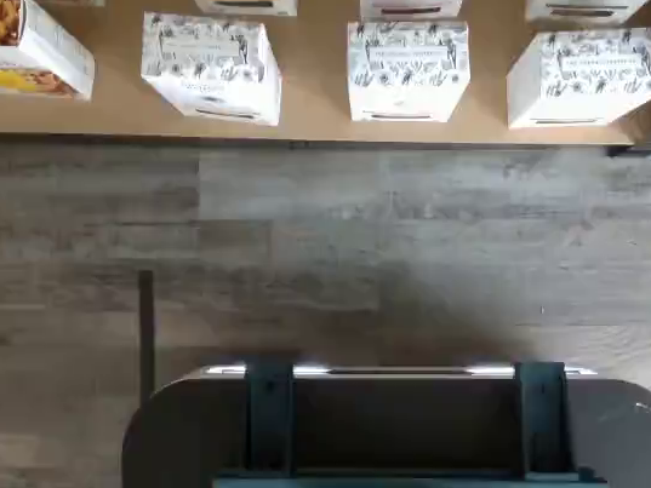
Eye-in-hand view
Depth estimate for the surface at [177, 213], please. -> About 1.001 meters from the camera.
Range to the surface at [256, 12]? -> About 0.934 meters from the camera.
Check whether the distance from the camera to the surface at [317, 122] is below 0.7 meters. Write 1 for yes and 0 for no. -> 0
The surface at [317, 122] to the surface at [417, 184], how far? -> approx 0.163 meters
Looking at this photo, what's the depth of the surface at [417, 184]? -> Approximately 0.984 meters.
